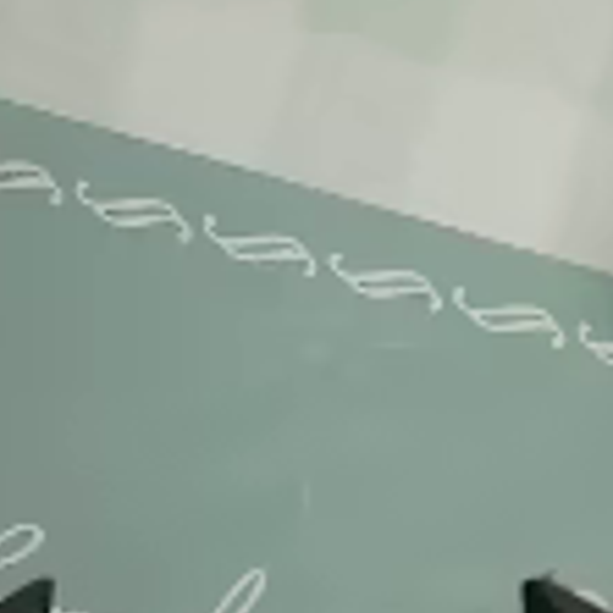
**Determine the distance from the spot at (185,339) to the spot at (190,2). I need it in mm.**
90

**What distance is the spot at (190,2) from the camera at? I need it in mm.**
335

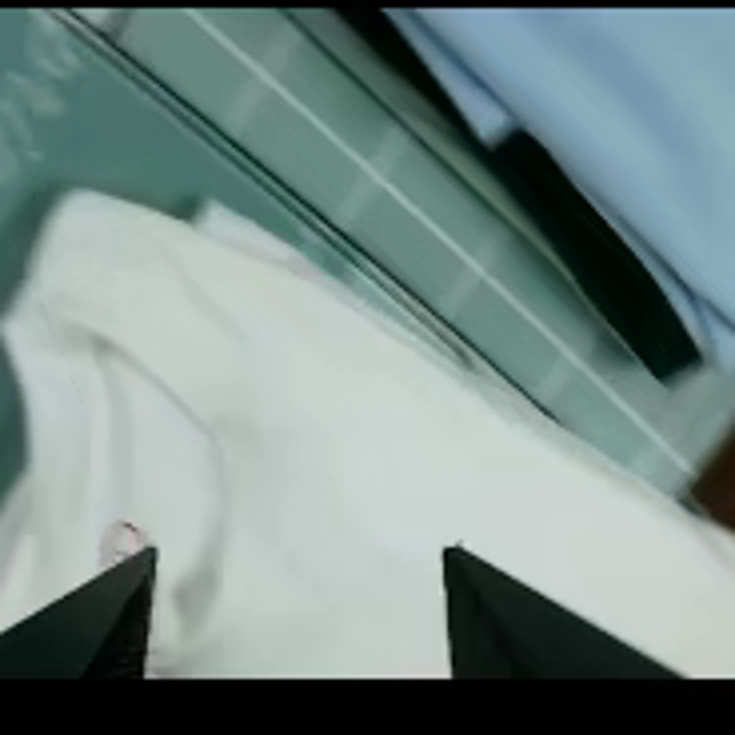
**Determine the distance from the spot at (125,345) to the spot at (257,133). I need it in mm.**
106

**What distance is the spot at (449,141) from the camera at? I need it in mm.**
406

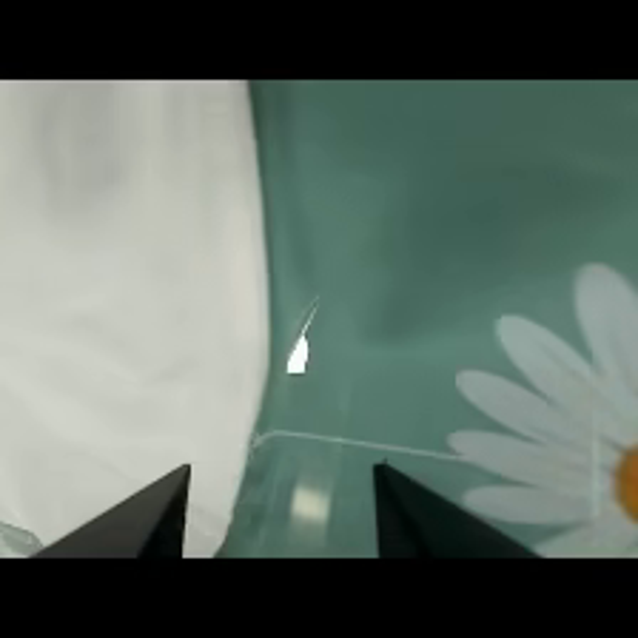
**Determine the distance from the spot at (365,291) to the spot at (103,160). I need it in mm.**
85

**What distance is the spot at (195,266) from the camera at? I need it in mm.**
201

